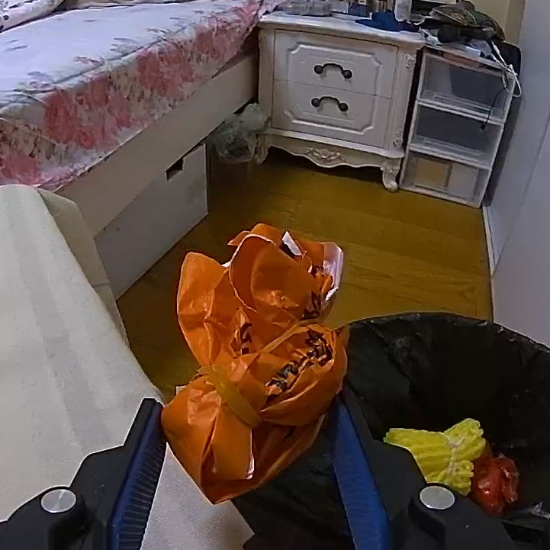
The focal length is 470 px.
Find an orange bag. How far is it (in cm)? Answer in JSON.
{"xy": [254, 406], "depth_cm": 10.1}
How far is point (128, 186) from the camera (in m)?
0.976
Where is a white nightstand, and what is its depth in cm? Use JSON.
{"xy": [335, 79], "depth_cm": 139.4}
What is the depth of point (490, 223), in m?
1.405
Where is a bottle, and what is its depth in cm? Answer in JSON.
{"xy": [402, 11], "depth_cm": 130.7}
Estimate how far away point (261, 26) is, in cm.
134.2
